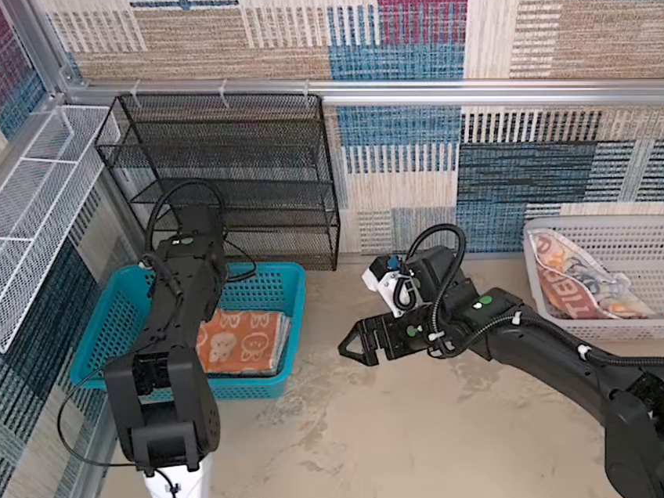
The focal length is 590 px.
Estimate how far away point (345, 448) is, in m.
0.971
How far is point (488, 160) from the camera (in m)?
1.101
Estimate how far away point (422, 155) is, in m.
1.088
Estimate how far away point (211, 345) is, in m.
1.055
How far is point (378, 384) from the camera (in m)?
1.033
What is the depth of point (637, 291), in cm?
115.5
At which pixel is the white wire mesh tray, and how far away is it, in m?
(36, 203), 0.830 m
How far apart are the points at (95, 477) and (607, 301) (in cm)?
94.2
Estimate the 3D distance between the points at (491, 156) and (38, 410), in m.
0.852
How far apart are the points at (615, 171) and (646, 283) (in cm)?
22.8
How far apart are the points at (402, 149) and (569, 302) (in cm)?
41.2
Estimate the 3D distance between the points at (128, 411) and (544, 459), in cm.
60.9
